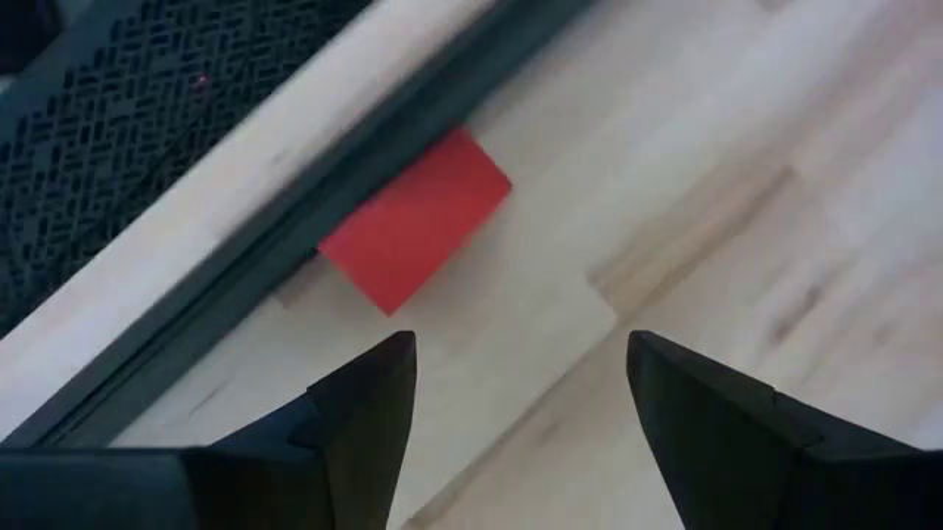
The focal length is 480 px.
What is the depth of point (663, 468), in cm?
8.7
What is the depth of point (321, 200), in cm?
14.8
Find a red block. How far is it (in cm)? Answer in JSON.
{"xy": [398, 237], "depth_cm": 14.9}
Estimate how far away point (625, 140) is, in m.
0.177
